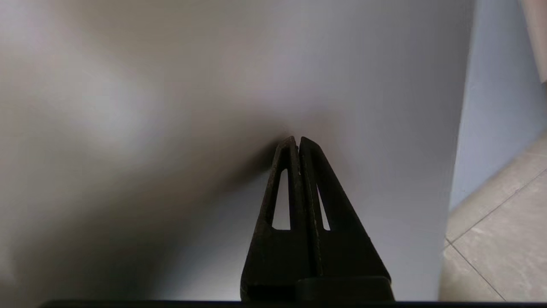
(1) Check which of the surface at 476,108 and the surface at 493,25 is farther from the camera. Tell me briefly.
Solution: The surface at 476,108 is farther.
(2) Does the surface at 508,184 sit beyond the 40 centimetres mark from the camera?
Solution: Yep.
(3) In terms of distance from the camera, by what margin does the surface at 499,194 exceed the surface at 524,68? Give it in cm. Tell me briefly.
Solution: Close to 32.2 centimetres.
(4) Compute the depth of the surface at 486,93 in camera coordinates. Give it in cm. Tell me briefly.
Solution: The camera is 59.4 centimetres from the surface at 486,93.
